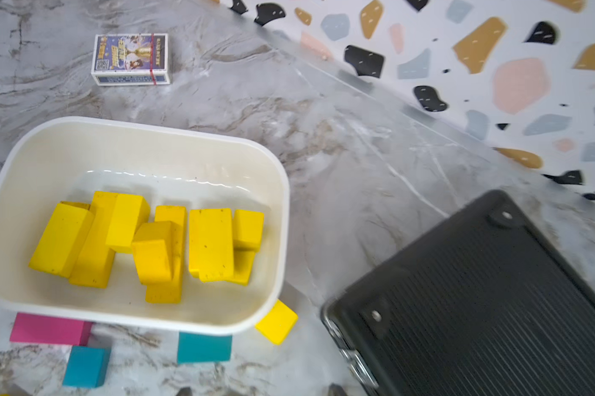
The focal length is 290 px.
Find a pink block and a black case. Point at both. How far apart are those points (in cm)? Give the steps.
Pink block: pixel (34, 328), depth ≈ 25.1 cm
Black case: pixel (519, 393), depth ≈ 21.4 cm
Gap in the image plane ≈ 39.6 cm
Depth gap = 25.1 − 21.4 = 3.7 cm
Total distance = √(gap in the image plane² + depth gap²) = √(39.6² + 3.7²) = 39.8 cm
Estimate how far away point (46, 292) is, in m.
0.26
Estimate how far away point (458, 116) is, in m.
0.38
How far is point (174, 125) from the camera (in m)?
0.34
